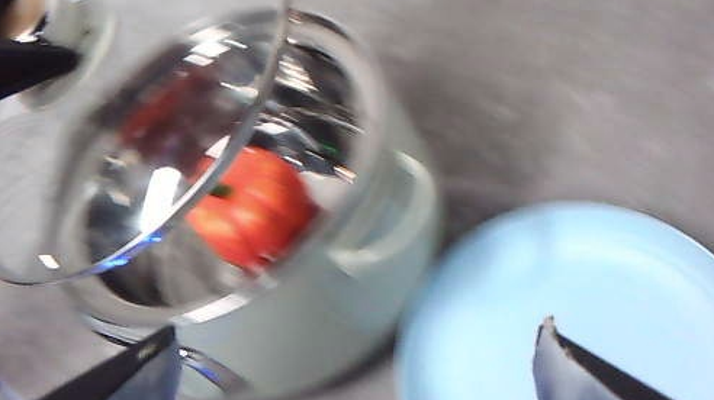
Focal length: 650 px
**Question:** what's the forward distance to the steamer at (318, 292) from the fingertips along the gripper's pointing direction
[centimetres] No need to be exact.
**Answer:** The forward offset of the steamer at (318, 292) from the gripper's fingertips along the gripper's pointing direction is 20 centimetres.

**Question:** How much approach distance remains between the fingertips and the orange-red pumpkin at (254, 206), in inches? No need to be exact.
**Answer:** The gripper's remaining advance to be level with the orange-red pumpkin at (254, 206) is 11 inches.

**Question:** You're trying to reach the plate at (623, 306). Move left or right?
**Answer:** With respect to the fingers, the plate at (623, 306) is located on the right.

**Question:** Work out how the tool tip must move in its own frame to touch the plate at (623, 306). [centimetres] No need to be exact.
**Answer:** The hand-frame displacement from the fingertips to the plate at (623, 306) is 16 centimetres right, 12 centimetres down and 23 centimetres forward.

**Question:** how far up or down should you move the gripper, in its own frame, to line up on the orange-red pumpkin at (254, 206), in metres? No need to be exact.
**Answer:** The up/down move of the end effector in its own frame that lines it up with the orange-red pumpkin at (254, 206) is 0.07 metres down.

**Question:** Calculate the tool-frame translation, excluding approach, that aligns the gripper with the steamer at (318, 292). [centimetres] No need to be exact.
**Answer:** To center the steamer at (318, 292) on the tool axis, the gripper moves 2 centimetres left and 9 centimetres down.

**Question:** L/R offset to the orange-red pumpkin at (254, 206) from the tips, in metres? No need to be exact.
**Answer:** The side-to-side move that centers the gripper on the orange-red pumpkin at (254, 206) is 0.06 metres left.

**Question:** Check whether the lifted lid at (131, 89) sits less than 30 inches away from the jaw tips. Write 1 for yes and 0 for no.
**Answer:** 1

